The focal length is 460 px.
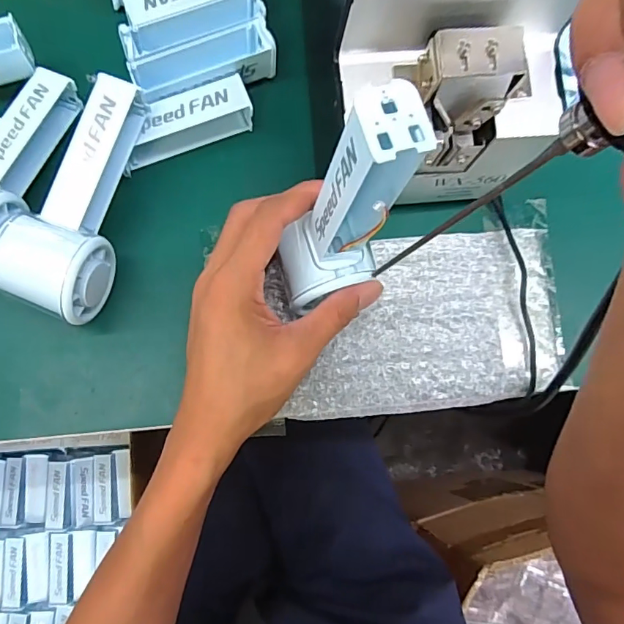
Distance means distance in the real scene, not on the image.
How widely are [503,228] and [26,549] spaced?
708 millimetres

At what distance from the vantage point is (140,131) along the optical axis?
314 mm

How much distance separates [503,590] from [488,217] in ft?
1.546

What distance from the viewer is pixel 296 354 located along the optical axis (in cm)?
25.7

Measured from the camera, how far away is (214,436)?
0.248 m

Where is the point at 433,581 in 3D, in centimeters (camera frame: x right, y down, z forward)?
(10.8, 24.5, 40.8)

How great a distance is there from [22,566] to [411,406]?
0.622 meters

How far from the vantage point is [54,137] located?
321 mm

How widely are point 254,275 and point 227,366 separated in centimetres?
5.1

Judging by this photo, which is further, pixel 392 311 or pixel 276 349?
pixel 392 311

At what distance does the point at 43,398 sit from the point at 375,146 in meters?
0.259

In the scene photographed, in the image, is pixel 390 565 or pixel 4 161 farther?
pixel 390 565

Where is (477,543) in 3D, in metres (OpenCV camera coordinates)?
(0.196, 0.283, 0.563)

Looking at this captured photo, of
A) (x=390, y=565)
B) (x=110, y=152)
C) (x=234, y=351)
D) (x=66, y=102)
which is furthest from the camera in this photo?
(x=390, y=565)

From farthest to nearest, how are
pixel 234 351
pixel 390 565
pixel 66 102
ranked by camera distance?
pixel 390 565
pixel 66 102
pixel 234 351

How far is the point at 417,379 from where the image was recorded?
12.68 inches

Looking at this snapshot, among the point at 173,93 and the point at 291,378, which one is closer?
the point at 291,378

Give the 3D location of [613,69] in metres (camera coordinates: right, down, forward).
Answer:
(0.060, -0.048, 0.113)

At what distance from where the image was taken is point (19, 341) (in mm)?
291

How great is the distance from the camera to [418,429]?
1.062 m

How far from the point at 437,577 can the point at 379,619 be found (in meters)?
0.068

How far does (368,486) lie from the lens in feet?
1.446

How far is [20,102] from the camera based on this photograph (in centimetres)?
30.6
